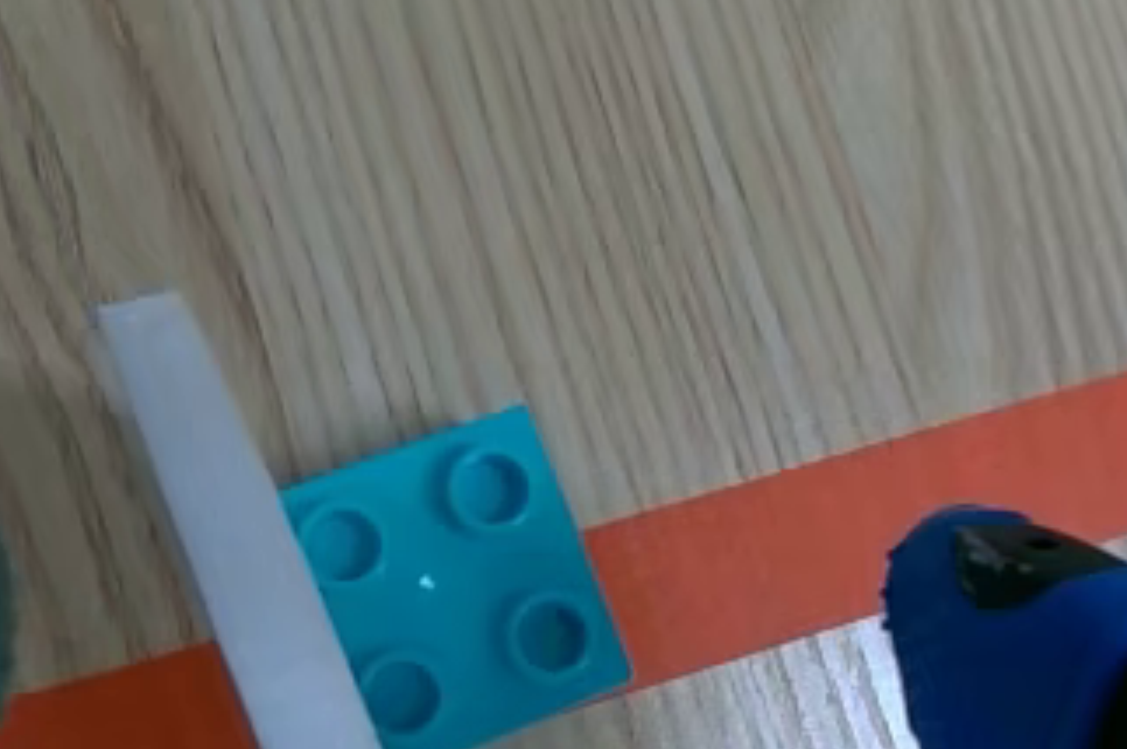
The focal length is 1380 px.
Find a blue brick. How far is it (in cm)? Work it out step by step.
Position in the image: (442, 544)
Edge pixels: (402, 449), (517, 727)
Size in pixels = sqrt((517 - 402)^2 + (727 - 449)^2) = 301 px
Physical size: about 3.3 cm
Depth = focal length * physical size / size in pixels = 1380 * 3.3 / 301 = 15.1 cm
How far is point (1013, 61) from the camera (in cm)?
17.9
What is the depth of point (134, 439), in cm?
15.7
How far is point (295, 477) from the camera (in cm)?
16.1
